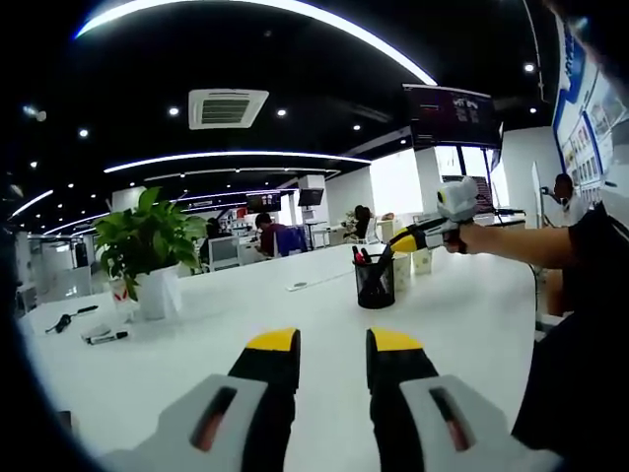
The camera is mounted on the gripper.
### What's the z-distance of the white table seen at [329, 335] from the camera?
31.9 centimeters

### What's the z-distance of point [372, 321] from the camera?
34.3 centimeters

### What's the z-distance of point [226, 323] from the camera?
39.3 centimeters

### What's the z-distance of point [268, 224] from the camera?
281.7 centimeters

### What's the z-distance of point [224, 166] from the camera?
485.6 centimeters

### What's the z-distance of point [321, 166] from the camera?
549.1 centimeters

